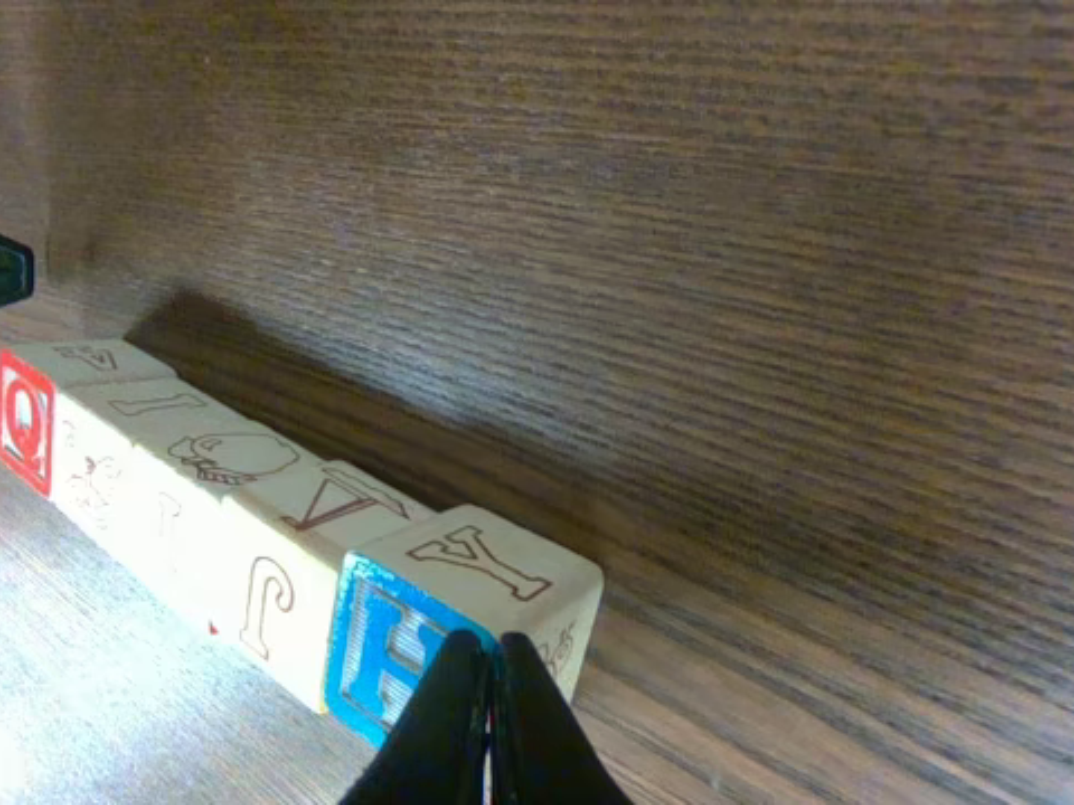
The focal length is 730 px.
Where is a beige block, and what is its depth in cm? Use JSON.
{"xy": [314, 513], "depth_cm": 12.7}
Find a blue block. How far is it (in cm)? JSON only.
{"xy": [392, 624], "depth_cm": 10.6}
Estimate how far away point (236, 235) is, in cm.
16.6
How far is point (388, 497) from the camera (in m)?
0.138
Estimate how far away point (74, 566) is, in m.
0.233
